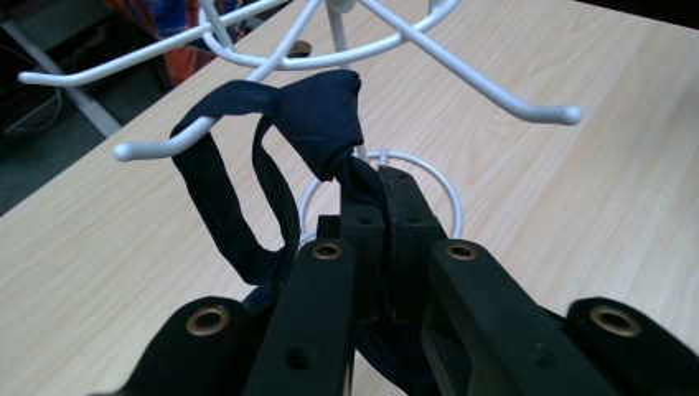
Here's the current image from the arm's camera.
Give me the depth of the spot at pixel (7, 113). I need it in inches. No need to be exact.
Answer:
It's 57 in away.
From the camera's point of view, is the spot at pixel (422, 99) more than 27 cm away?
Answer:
yes
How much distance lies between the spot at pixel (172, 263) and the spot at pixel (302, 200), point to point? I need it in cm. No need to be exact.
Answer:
They're about 12 cm apart.
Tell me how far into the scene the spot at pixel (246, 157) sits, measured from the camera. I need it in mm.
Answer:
Roughly 362 mm.
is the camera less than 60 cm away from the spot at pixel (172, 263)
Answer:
yes
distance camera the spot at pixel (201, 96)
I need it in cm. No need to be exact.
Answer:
About 43 cm.
